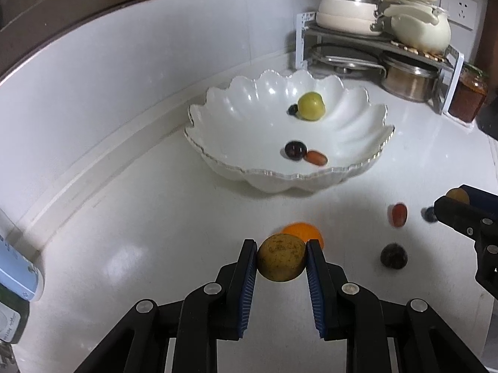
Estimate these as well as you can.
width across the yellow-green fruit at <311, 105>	0.046 m.
